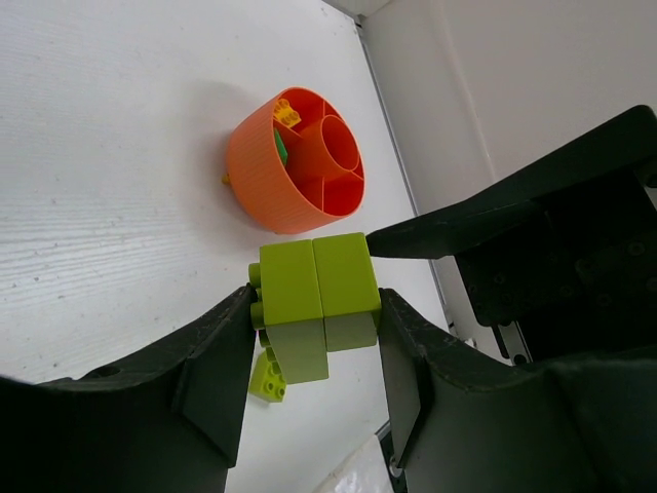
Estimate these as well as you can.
Checking the spot at pixel (295, 48) against the spot at pixel (209, 29), the one with less depth is the spot at pixel (209, 29).
The spot at pixel (151, 97) is at a depth of 395 mm.
Depth comparison of the spot at pixel (388, 472) and the spot at pixel (619, 348): the farther is the spot at pixel (388, 472).
Out of the spot at pixel (168, 24) and the spot at pixel (618, 274), the one further from the camera is the spot at pixel (168, 24).
The direct distance between the spot at pixel (151, 97) and the spot at pixel (295, 48) works out to 295 mm.
